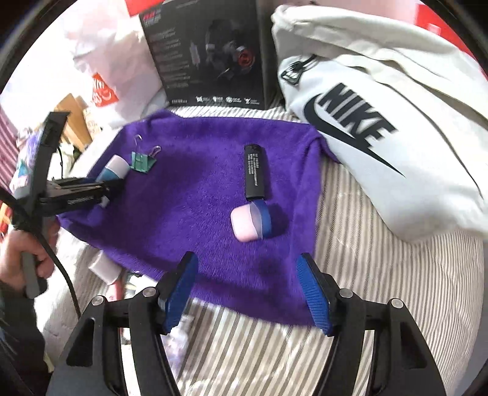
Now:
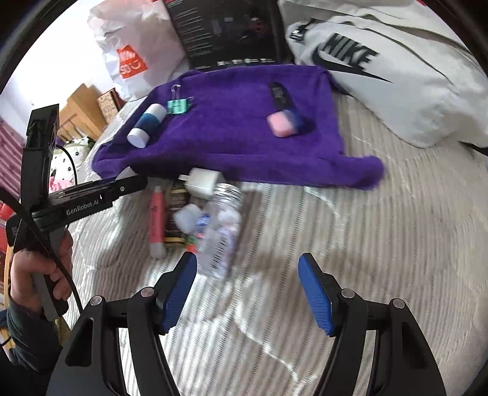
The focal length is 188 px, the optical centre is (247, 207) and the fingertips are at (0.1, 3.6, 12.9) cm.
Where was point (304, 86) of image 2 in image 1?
[288, 155]
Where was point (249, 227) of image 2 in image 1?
[197, 342]
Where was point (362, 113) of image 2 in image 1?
[354, 196]
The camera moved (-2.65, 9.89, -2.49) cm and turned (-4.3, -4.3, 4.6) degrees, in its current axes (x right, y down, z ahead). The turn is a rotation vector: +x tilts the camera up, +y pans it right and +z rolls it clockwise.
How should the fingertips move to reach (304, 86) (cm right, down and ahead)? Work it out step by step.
Same point in image 1: (288, 155)
Lens distortion: too large to triangulate
Depth by eye ~ 23.2 cm
Right of the camera ~ 8.6 cm
Down from the camera ~ -18.2 cm
From the fingertips = (right, down, depth) - fingertips = (8.6, -18.2, 23.2) - (0.1, 3.6, 12.9) = (8.5, -21.8, 10.3) cm
Would closing now pinch that exact spot? no
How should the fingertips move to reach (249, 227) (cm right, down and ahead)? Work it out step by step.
Same point in image 1: (197, 342)
Lens distortion: too large to triangulate
Depth by eye ~ 17.3 cm
Right of the camera = (x - centre x) * depth / focal length = (249 - 247) * 17.3 / 188 = 0.2 cm
Down from the camera = (y - centre y) * depth / focal length = (227 - 207) * 17.3 / 188 = 1.8 cm
From the fingertips = (right, down, depth) - fingertips = (0.2, 1.8, 17.3) - (0.1, 3.6, 12.9) = (0.1, -1.8, 4.4) cm
Would closing now pinch that exact spot? no
